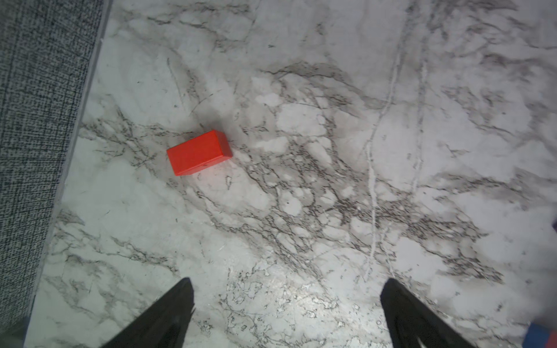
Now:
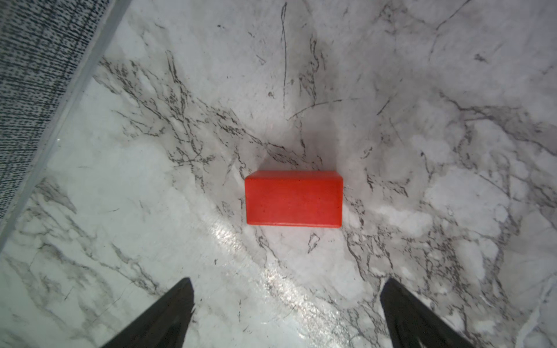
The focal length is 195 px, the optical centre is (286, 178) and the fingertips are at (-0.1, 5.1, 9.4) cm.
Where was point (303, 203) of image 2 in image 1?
[199, 150]
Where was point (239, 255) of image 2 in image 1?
[189, 209]
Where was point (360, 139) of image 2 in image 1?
[230, 110]
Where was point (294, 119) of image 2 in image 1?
[192, 114]
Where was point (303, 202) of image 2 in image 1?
[199, 150]
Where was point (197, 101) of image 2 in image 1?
[138, 126]
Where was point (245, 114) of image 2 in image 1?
[165, 122]
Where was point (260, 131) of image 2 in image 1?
[177, 128]
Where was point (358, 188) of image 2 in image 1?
[240, 137]
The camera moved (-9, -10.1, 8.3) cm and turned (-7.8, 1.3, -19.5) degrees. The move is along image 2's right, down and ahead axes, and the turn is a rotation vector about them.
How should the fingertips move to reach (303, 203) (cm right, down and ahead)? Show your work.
In image 1: (199, 150)
Lens distortion: small
Corrected for the turn = (199, 150) rotated by (7.8, -1.3, 19.5) degrees = (210, 92)
Parallax in y = 92 - 203 = -111 px
Pixels from centre = 92 - 178 = -86 px
Depth = (focal length * move down - pixels from centre * move ahead) / parallax = (195 * (-10.1) - (-86) * 8.3) / (-111) = (-1969.5 - (-713.8)) / (-111) = -1255.7 / (-111) = 11.3 cm
Right of the camera = (x - centre x) * depth / focal length = (303 - 286) * 11.3 / 195 = 1.0 cm
Down from the camera = (y - centre y) * depth / focal length = (203 - 178) * 11.3 / 195 = 1.4 cm
Offset = (right, down, depth) - fingertips = (1.0, 1.4, 11.3) - (-0.1, 5.1, 9.4) = (1.1, -3.7, 1.9) cm
Would the fingertips close on that exact spot? no
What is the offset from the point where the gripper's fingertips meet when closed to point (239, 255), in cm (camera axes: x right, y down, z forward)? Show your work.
In image 1: (189, 209)
Lens distortion: small
Corrected for the turn = (189, 209) rotated by (7.8, -1.3, 19.5) degrees = (183, 148)
Parallax in y = 148 - 255 = -107 px
Pixels from centre = 148 - 178 = -30 px
Depth = (focal length * move down - pixels from centre * move ahead) / parallax = (195 * (-10.1) - (-30) * 8.3) / (-107) = (-1969.5 - (-249)) / (-107) = -1720.5 / (-107) = 16.1 cm
Right of the camera: about -3.9 cm
Down from the camera: about 5.9 cm
Offset = (right, down, depth) - fingertips = (-3.9, 5.9, 16.1) - (-0.1, 5.1, 9.4) = (-3.8, 0.8, 6.7) cm
Would the fingertips close on that exact spot? no
